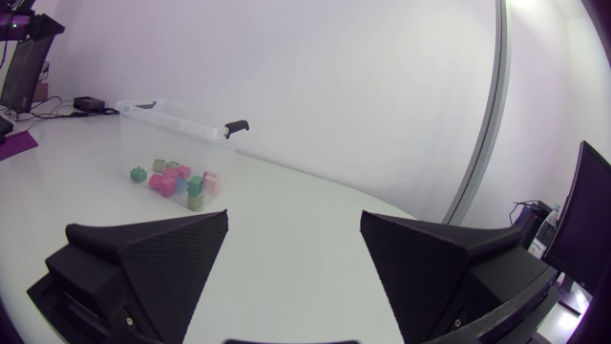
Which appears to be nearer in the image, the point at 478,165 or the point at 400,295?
the point at 400,295

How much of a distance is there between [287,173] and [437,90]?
0.67 meters

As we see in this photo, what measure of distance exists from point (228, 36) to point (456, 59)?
3.043 feet

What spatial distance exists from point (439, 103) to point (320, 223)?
0.66m

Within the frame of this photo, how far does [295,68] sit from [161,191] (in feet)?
1.95

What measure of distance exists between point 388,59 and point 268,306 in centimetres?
80.9

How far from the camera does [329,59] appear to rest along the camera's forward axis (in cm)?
71.1

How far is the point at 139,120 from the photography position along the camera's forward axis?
34.2 cm

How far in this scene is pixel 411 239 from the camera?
6.1 cm

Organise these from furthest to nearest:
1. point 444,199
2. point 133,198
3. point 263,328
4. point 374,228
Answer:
point 444,199 > point 133,198 > point 263,328 > point 374,228

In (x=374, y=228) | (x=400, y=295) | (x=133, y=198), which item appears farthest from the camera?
(x=133, y=198)

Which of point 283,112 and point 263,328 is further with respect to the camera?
point 283,112

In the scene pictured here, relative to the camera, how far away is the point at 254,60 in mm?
738

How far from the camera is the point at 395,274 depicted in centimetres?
6.8

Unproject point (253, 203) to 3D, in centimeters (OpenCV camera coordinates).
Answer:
(-10.3, 10.0, 50.4)

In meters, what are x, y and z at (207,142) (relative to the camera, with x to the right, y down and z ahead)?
(-0.148, -0.030, 0.339)

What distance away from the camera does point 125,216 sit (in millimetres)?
294

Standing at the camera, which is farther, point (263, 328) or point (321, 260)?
point (321, 260)

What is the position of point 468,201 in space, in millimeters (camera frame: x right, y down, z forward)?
(559, 131, 538)

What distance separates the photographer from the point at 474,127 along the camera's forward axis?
704 millimetres

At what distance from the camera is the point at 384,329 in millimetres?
233

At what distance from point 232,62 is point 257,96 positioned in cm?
17.0

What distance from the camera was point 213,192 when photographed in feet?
1.47
